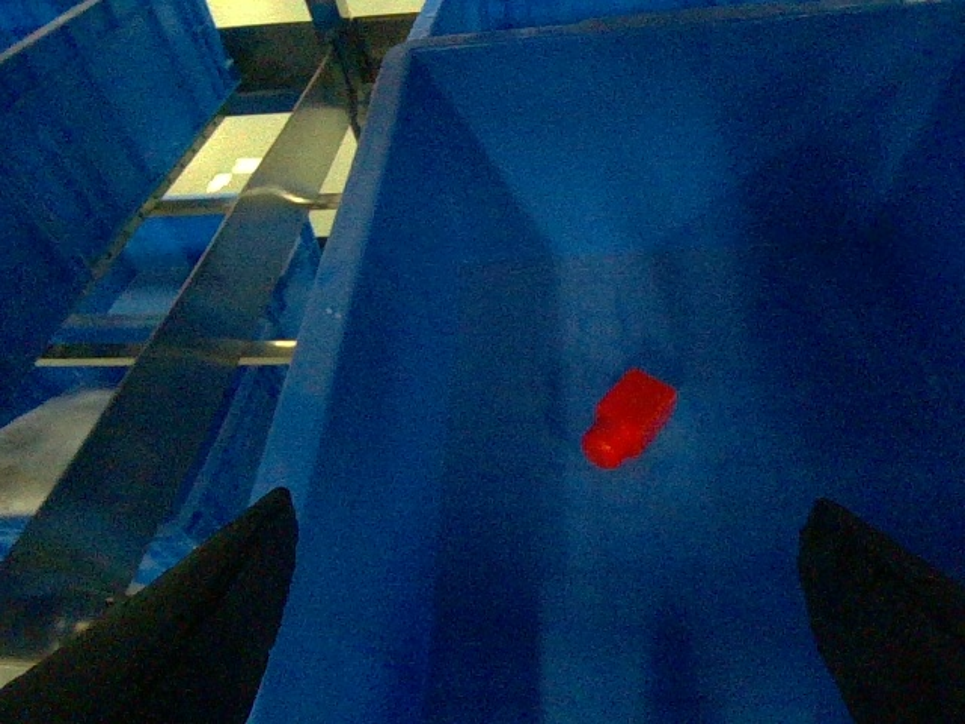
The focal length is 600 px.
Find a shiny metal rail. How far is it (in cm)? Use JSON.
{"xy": [196, 379], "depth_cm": 45.9}
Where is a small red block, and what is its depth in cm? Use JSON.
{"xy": [628, 418], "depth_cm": 34.5}
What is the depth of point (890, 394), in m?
0.38
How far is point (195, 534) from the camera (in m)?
0.68
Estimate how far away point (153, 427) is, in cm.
40.6
